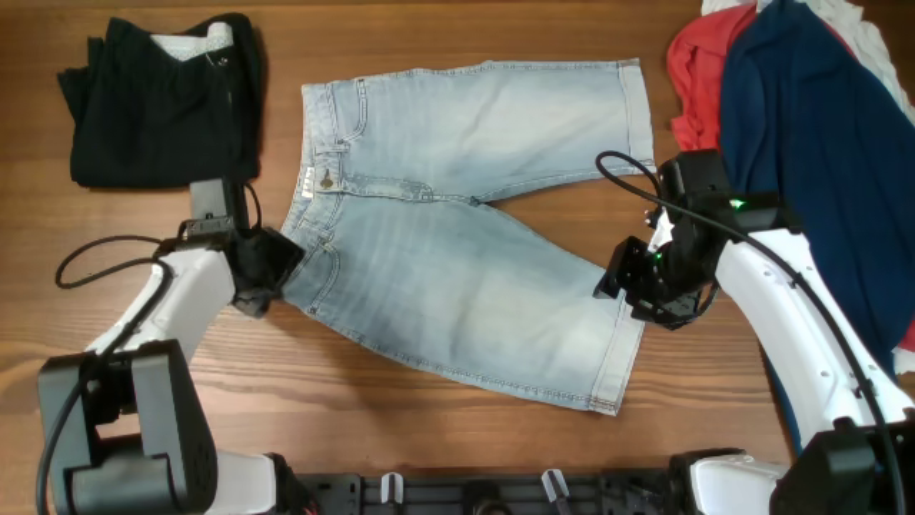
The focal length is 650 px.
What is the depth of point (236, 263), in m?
0.653
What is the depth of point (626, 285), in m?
0.709
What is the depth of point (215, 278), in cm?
60.5
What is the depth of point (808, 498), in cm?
43.1
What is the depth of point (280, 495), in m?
0.692
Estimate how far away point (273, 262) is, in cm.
81.7
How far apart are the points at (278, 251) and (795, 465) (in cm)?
61.1
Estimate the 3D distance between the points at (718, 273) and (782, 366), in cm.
10.3
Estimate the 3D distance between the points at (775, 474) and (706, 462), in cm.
11.8
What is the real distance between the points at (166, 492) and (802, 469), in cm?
42.6
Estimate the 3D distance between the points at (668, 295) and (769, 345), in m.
0.191
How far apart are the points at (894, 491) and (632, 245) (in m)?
0.349
